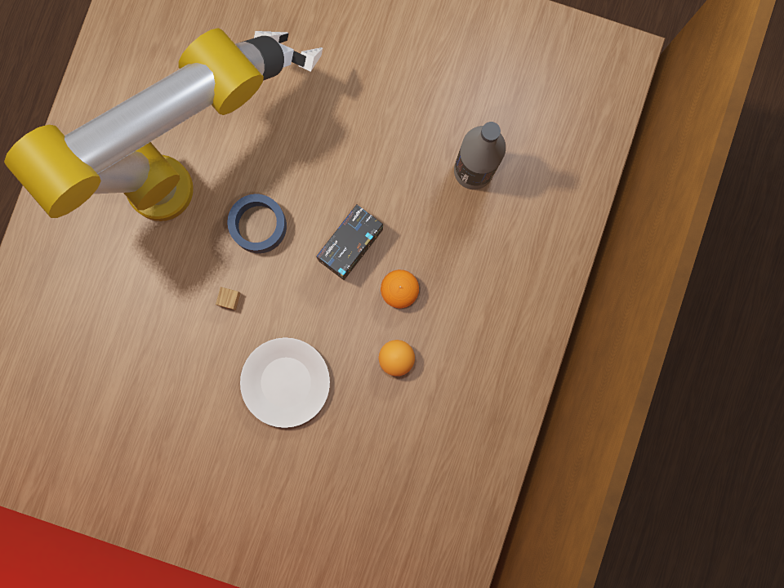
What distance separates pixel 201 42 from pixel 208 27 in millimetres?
390

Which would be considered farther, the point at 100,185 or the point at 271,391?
the point at 271,391

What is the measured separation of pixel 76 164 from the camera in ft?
4.751

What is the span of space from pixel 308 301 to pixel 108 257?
1.259 feet

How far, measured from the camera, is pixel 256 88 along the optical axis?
163.6cm

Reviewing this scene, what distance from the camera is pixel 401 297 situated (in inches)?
72.32

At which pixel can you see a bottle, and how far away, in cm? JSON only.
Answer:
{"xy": [479, 156], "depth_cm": 170.3}

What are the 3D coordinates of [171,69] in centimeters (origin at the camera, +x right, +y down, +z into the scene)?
(-42.0, -42.8, 193.1)

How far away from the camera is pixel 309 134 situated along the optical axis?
192.3 centimetres

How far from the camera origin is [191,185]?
1891mm

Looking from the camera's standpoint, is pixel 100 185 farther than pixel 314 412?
No

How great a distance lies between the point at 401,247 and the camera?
1907 millimetres

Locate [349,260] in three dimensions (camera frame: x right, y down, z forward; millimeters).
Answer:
(-77, -59, 1825)

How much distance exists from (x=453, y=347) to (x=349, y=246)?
0.275 meters

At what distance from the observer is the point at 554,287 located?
190.4cm

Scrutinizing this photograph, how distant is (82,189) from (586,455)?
83.9 centimetres

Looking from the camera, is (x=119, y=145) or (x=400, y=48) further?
(x=400, y=48)

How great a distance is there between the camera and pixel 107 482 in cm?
186.3
